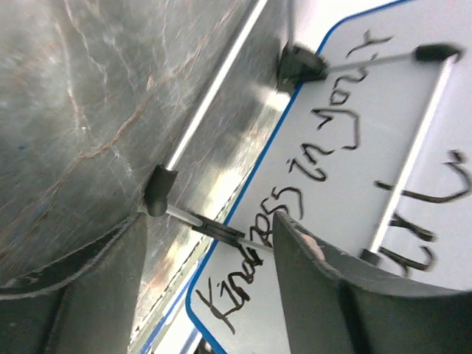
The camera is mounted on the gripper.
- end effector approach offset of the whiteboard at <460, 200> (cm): 0.8
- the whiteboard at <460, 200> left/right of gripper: right
